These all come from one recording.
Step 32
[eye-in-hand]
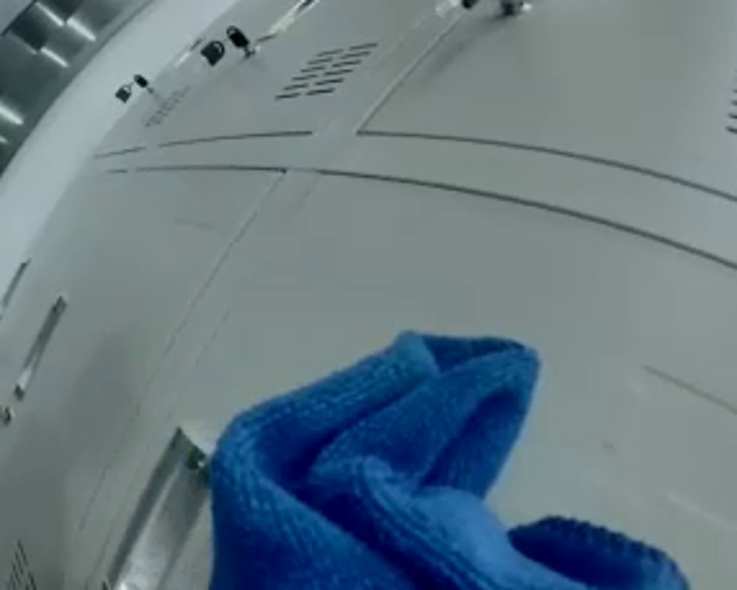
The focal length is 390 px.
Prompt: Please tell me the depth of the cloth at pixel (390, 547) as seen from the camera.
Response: around 2.2 inches

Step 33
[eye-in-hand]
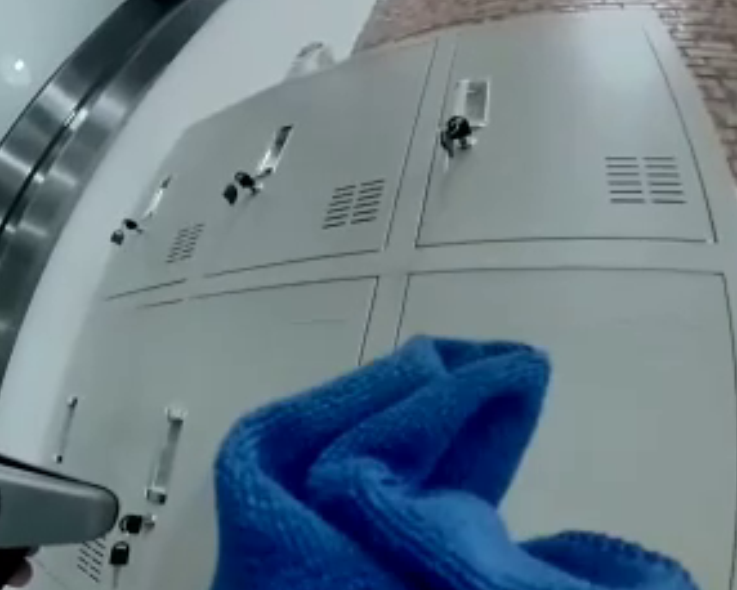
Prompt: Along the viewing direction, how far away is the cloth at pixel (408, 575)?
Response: around 2.2 inches

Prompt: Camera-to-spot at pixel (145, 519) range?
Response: around 13.8 inches

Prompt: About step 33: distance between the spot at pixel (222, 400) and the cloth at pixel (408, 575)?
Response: around 14.5 inches

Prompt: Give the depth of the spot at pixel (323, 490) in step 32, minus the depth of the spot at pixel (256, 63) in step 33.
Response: -40.3 inches

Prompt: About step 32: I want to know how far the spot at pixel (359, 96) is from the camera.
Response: around 9.7 inches

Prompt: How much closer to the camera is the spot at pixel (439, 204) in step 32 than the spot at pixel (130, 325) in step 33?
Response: 15.2 inches

